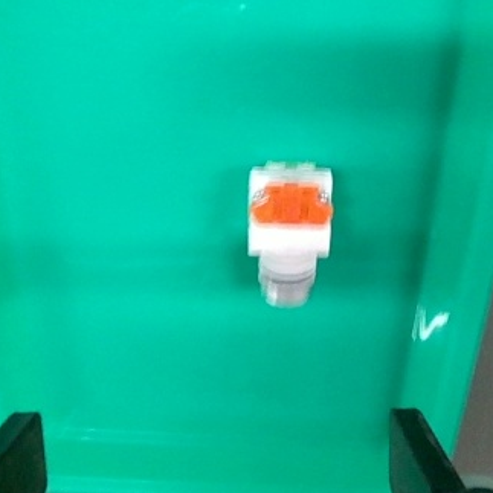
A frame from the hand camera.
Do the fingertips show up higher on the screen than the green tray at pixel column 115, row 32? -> no
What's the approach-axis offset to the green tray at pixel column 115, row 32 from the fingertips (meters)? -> 0.105
